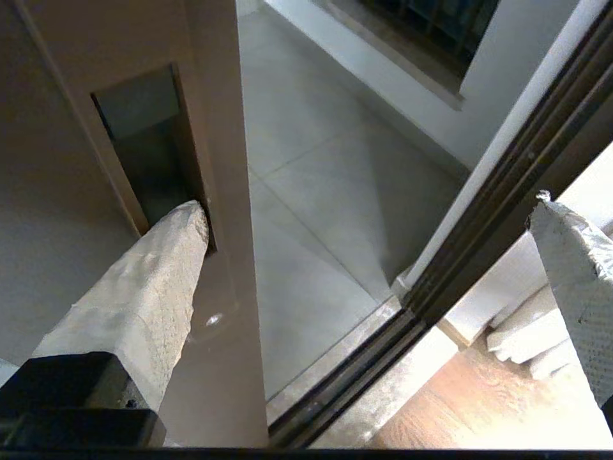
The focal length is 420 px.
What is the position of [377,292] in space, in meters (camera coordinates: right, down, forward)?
(0.223, 0.197, 1.295)

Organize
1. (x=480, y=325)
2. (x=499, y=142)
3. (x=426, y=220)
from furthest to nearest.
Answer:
(x=426, y=220) > (x=480, y=325) > (x=499, y=142)

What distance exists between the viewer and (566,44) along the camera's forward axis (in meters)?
0.523

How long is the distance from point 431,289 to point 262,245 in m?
0.557

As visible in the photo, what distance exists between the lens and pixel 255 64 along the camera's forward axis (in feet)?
5.952

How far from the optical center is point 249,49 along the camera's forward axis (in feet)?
6.069

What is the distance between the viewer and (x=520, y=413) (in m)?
1.069

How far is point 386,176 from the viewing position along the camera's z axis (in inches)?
61.30

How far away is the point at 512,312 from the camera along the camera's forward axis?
102.2 centimetres

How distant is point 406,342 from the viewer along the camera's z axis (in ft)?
3.736

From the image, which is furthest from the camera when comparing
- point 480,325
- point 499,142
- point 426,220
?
point 426,220

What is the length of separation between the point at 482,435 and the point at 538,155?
764mm

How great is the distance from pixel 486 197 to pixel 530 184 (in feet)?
0.360

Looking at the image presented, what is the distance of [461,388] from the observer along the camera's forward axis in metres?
1.096

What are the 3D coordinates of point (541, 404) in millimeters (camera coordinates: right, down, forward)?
(637, 473, 1080)

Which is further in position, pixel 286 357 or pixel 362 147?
pixel 362 147

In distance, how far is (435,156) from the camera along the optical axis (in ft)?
5.153

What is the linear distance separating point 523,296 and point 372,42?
1.029m

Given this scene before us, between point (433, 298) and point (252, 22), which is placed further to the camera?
point (252, 22)

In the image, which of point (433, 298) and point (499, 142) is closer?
point (499, 142)

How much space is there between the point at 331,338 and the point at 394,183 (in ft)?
2.128

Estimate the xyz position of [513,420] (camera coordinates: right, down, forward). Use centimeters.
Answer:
(54.8, 50.5, 105.8)

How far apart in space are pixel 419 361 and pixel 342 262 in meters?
0.396
